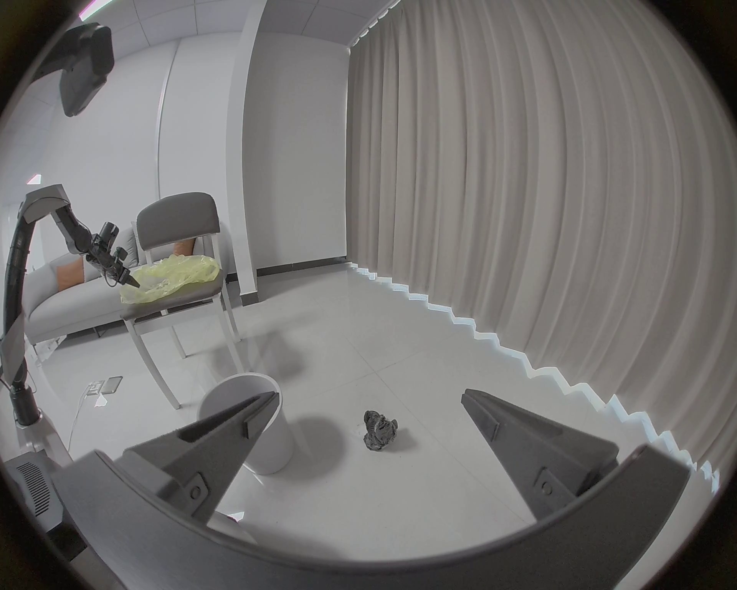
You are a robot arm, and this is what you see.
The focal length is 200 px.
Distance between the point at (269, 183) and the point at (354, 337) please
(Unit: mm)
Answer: approx 1814 mm
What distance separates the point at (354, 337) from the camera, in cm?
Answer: The camera is 108.1 cm from the point at (354, 337).
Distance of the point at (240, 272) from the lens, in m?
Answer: About 1.317 m.
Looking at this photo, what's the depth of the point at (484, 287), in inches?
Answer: Maybe 40.7 in.
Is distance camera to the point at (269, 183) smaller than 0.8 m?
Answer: no
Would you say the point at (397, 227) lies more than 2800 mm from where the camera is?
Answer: no
